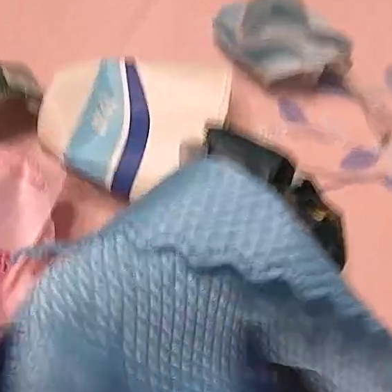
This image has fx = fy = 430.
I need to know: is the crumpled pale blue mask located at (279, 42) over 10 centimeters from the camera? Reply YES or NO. YES
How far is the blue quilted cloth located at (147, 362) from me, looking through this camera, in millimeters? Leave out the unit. 95
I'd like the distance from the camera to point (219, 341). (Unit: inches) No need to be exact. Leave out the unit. 4
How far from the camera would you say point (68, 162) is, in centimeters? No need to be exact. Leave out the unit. 19
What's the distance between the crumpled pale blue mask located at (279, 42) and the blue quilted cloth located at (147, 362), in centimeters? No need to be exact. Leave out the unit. 19
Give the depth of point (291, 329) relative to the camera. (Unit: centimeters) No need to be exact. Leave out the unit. 11
